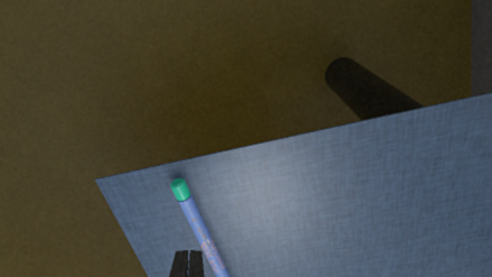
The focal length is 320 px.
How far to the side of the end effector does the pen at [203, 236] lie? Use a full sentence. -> Compared with the fingertips, the pen at [203, 236] sits off to the side by 0.6 cm right.
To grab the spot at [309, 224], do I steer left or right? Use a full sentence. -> In this image, the spot at [309, 224] sits on the gripper's right.
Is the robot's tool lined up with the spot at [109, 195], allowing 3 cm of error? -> No.
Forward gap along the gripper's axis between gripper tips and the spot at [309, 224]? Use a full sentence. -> Along the tool axis, the spot at [309, 224] sits beyond the tool tip by 4.3 cm.
